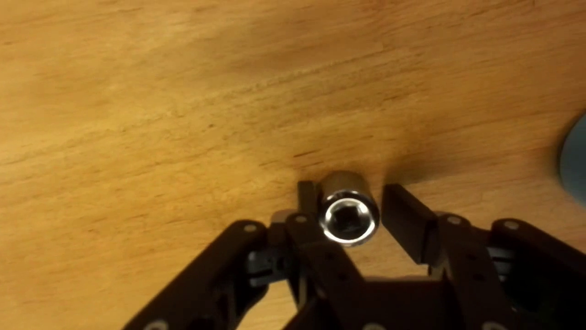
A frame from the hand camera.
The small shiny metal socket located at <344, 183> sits 0.153 m from the camera.
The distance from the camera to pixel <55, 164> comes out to 0.178 m.
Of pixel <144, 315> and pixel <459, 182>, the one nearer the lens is pixel <144, 315>.
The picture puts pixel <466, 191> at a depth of 0.164 m.
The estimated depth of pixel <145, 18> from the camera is 0.154 m.
